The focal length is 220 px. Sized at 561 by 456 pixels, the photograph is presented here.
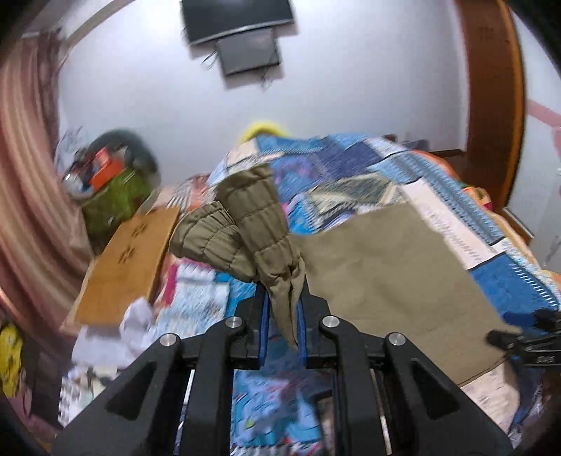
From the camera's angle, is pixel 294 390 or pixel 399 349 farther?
pixel 294 390

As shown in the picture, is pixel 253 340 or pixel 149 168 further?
pixel 149 168

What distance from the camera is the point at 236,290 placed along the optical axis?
409 millimetres

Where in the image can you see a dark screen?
(238, 21)

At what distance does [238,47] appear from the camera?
3.389 feet

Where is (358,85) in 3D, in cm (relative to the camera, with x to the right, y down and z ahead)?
(59.2, -108.4, 133.6)

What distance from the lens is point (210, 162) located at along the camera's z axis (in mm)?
1564

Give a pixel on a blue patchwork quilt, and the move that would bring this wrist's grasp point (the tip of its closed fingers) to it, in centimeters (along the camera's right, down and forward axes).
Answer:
(350, 164), offset (21.8, -22.7, 50.6)

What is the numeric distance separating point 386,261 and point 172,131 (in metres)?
1.642

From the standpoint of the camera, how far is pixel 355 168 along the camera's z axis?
0.607 metres

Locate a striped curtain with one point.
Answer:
[25,158]

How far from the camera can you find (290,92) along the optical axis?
133.9 cm

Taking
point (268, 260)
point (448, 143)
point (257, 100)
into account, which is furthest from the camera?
point (448, 143)

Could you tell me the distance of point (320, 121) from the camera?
1.496 metres

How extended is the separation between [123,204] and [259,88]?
4.065 ft

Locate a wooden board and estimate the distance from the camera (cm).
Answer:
(129, 266), 53.2 cm

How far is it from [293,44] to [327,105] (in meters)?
0.543

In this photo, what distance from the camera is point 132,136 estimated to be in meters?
1.198

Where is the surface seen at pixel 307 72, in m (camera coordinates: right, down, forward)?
(0.184, -1.100, 1.255)

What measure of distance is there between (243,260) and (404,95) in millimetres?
2023

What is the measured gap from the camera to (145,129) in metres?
1.299
